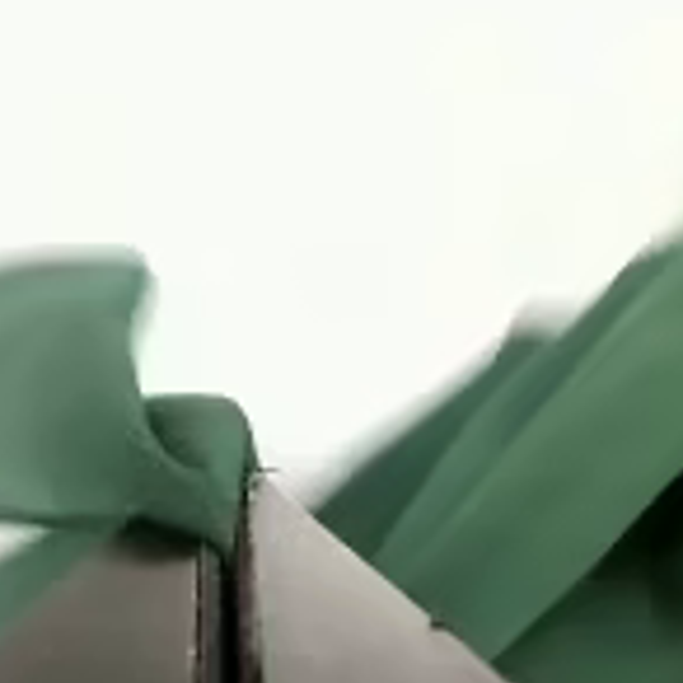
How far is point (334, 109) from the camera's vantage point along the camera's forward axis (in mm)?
449

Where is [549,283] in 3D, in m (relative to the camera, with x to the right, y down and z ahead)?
(0.084, -0.024, 0.466)

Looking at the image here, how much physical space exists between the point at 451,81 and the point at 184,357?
0.156m

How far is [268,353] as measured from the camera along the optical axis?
0.437m

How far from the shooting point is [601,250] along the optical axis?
473 mm

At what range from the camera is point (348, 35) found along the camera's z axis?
1.480 feet

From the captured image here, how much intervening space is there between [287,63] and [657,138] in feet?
0.521

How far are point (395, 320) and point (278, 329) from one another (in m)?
0.047

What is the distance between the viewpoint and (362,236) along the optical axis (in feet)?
1.474

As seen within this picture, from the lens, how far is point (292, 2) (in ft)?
1.463

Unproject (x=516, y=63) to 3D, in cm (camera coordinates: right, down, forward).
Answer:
(7.2, -11.4, 46.8)

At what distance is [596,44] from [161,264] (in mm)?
204

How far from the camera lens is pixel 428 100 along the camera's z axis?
0.458 meters

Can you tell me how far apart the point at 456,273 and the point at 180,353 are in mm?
116

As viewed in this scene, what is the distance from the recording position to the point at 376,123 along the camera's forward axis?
45.3 centimetres

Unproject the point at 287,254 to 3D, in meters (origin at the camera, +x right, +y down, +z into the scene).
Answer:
(-0.021, -0.034, 0.442)

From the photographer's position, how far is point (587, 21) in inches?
18.76
